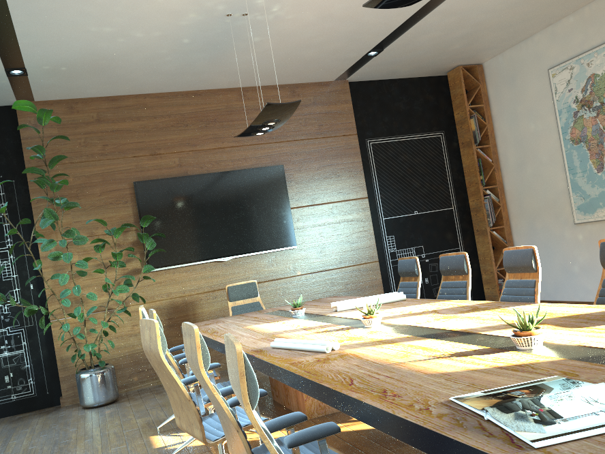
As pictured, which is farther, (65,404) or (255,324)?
(65,404)

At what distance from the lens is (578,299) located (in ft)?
26.6

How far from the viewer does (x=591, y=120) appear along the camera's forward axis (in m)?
7.50

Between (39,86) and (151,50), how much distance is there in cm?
153

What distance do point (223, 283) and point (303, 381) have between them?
5319mm

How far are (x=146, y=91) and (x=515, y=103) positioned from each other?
5.13 m

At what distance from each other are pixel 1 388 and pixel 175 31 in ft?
15.1

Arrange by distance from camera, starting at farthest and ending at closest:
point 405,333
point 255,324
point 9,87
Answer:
point 9,87, point 255,324, point 405,333

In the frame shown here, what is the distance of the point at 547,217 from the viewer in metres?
8.44

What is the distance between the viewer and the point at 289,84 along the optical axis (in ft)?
28.0

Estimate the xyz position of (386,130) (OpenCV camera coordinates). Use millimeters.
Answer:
(1260, -1443, 9121)

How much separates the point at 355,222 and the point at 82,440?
187 inches

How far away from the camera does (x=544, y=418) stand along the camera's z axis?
63.5 inches

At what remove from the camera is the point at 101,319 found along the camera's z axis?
740 cm

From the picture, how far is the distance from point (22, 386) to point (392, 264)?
17.1ft

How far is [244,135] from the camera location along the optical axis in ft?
19.2

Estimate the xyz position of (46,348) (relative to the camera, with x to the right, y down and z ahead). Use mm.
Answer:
(-3111, 1478, 7246)

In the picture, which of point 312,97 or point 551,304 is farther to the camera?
point 312,97

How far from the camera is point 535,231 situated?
342 inches

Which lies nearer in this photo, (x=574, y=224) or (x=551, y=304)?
(x=551, y=304)

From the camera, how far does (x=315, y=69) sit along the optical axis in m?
8.09

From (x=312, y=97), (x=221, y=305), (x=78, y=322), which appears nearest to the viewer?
(x=78, y=322)

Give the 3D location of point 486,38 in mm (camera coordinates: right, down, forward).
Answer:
(2412, -2465, 8024)
